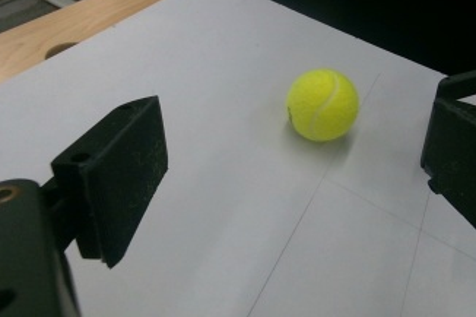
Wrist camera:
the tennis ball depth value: 0.27m
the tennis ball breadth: 0.06m
